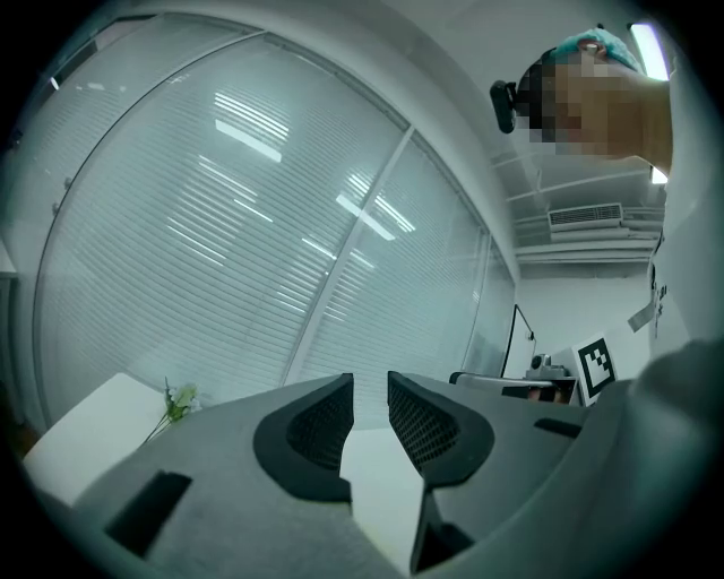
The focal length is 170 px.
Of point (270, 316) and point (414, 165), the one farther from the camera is point (414, 165).
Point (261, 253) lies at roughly 45.7 cm from the camera.
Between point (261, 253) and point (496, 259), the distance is 190.3 cm.
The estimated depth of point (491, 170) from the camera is 150.4 cm.
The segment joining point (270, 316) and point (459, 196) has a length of 138.4 cm.
